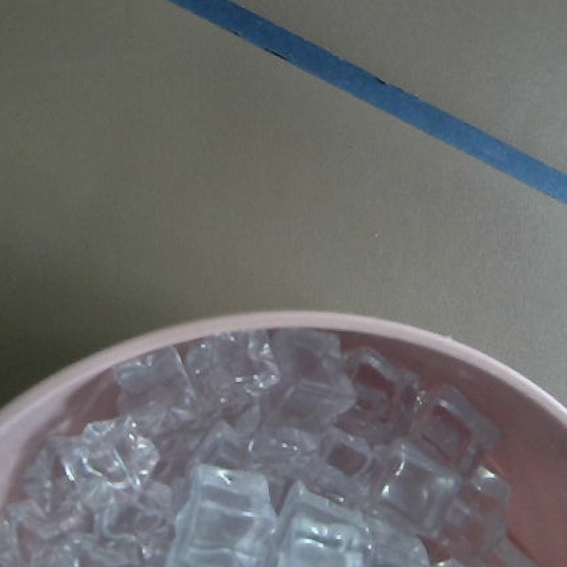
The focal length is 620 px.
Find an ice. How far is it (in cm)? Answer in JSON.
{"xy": [449, 425], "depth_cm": 18.9}
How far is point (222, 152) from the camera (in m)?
0.23
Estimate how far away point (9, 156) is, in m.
0.22
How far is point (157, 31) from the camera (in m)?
0.22
